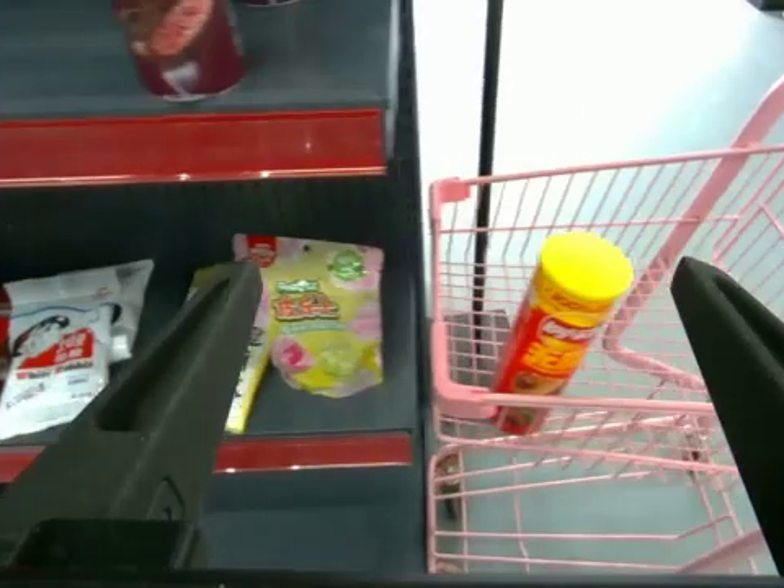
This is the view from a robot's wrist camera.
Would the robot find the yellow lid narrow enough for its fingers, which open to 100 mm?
yes

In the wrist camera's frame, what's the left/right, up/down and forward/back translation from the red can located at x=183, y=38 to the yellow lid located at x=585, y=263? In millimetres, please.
267 mm to the right / 128 mm down / 95 mm forward

